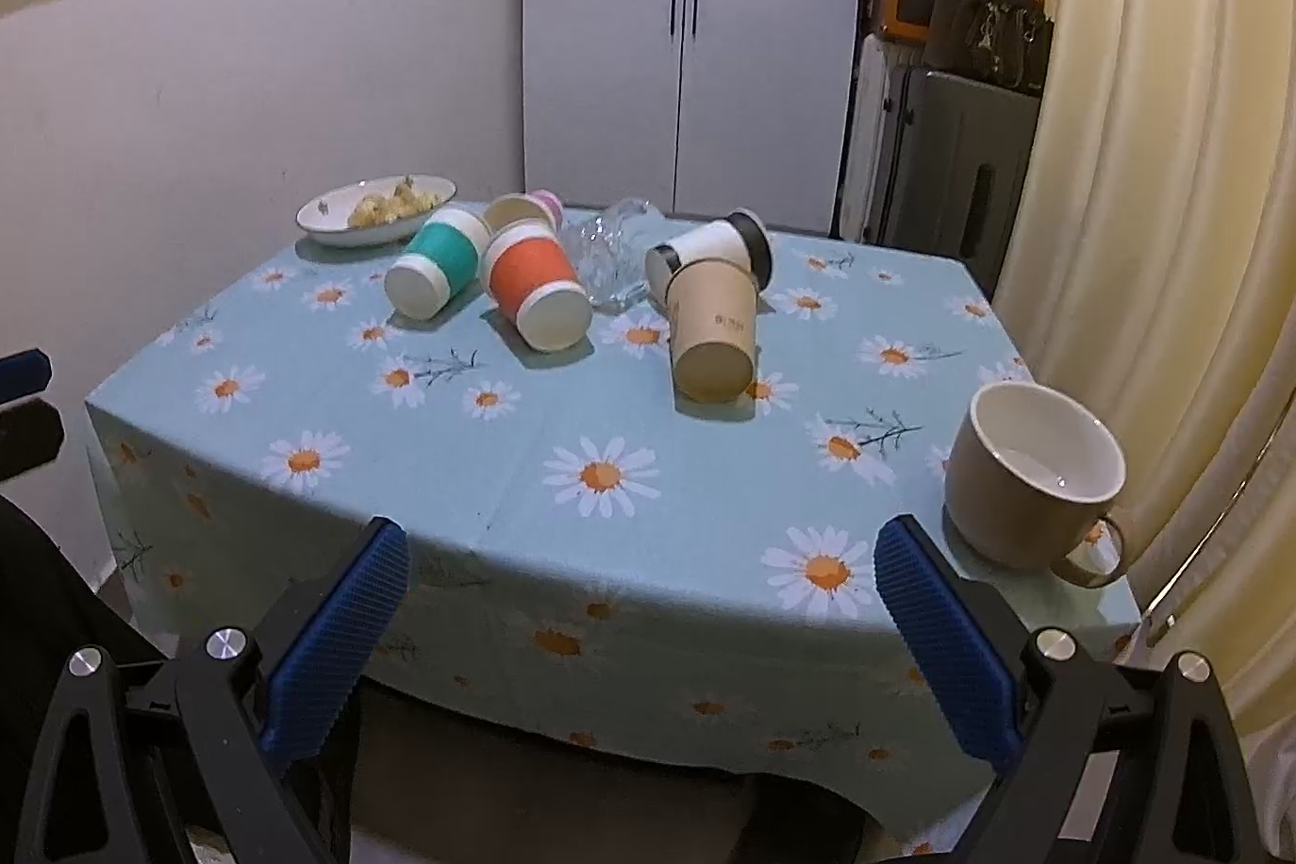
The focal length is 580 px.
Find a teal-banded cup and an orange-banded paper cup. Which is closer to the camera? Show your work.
Teal-banded cup: at (448, 247), depth ≈ 46.2 cm
Orange-banded paper cup: at (527, 268), depth ≈ 41.7 cm
Comparison: 41.7 < 46.2
Closer: orange-banded paper cup
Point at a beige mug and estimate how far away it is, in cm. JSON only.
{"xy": [1035, 443], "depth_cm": 29.4}
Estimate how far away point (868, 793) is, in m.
0.322
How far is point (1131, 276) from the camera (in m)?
0.791
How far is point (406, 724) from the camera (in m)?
0.540
